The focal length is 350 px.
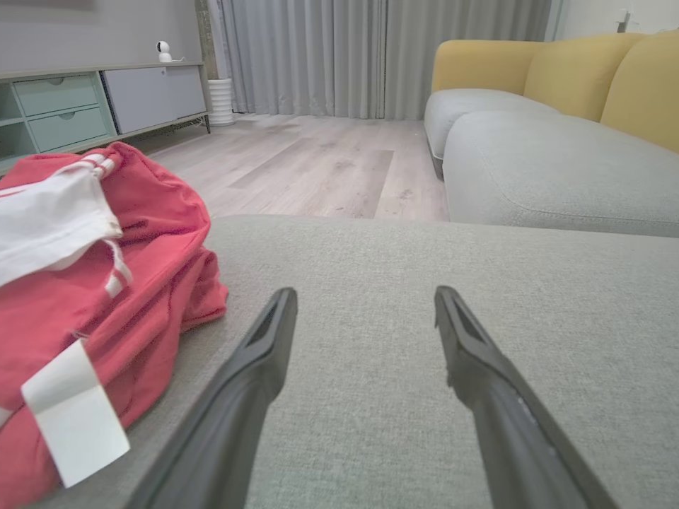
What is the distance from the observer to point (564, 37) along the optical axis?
2485 millimetres

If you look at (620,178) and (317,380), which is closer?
(317,380)

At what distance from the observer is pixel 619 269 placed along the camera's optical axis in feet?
0.930

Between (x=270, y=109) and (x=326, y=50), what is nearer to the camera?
(x=326, y=50)

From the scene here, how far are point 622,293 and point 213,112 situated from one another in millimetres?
3228

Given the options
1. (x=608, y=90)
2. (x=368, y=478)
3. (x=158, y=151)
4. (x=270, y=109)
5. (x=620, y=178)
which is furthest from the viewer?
(x=270, y=109)

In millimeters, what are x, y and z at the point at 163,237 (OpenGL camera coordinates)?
(-114, 11, -233)

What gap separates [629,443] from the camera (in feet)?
0.496

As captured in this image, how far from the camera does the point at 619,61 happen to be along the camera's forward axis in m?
1.255

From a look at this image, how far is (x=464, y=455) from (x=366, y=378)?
0.215 feet

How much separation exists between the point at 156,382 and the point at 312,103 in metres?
3.751

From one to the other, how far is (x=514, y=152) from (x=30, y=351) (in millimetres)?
870

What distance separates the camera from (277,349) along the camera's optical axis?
8.0 cm

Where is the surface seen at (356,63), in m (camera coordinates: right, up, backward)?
(0.162, 1.798, -3.317)

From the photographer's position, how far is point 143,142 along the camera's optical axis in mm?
2534

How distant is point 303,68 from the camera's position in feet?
11.324

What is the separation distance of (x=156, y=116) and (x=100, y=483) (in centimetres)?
246.7

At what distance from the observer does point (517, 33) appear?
9.604ft

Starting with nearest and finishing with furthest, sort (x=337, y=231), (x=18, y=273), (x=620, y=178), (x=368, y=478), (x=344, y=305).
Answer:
(x=368, y=478) < (x=18, y=273) < (x=344, y=305) < (x=337, y=231) < (x=620, y=178)

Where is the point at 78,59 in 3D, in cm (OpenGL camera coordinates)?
(-149.5, 112.0, -206.7)

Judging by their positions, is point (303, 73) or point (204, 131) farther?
point (303, 73)

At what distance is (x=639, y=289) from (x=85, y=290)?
378 millimetres

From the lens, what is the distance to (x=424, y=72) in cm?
321.9
